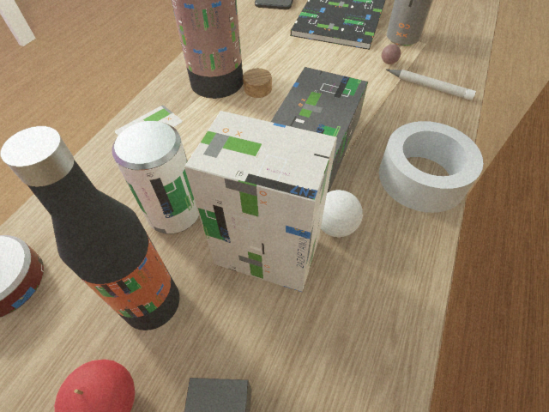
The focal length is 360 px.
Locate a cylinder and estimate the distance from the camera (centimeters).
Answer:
[257, 82], 56.1 centimeters

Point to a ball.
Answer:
(391,54)

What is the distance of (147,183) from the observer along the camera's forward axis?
35.0 centimetres

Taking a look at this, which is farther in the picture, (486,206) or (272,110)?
(486,206)

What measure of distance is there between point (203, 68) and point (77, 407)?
443 mm

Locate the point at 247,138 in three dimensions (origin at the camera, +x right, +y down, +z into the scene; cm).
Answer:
(-2.2, -5.4, 29.1)

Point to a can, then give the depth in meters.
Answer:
[157,174], 0.344 meters

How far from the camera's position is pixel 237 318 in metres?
0.373

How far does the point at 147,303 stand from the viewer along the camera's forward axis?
0.322 metres

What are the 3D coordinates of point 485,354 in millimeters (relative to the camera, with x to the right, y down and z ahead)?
(470, 331, 806)

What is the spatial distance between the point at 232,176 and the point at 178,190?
0.129 m

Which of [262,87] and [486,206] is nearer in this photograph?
[262,87]

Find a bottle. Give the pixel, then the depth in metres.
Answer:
[94,231], 0.240 metres

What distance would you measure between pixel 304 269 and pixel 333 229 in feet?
0.244

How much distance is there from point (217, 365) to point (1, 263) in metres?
0.246

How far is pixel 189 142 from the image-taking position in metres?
0.520

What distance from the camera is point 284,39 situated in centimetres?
67.8

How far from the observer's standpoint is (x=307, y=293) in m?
0.389

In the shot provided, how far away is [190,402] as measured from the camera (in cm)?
28.6

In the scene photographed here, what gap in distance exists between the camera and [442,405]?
0.950 meters

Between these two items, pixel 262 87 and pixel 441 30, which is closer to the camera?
pixel 262 87
